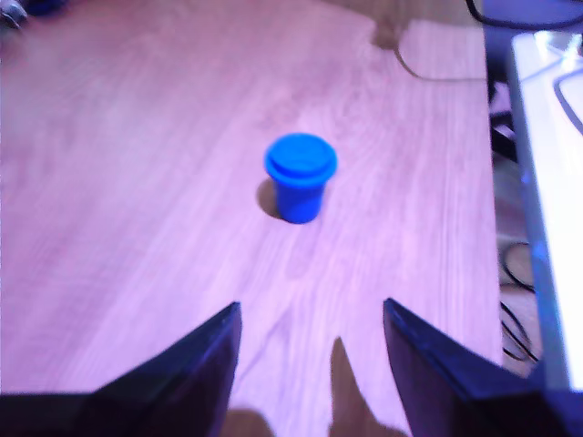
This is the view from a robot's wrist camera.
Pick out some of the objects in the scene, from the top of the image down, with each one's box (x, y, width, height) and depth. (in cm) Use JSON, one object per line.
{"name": "black cable", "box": [465, 0, 118, 32], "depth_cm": 39.5}
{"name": "blue cup", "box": [265, 133, 72, 91], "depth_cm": 19.7}

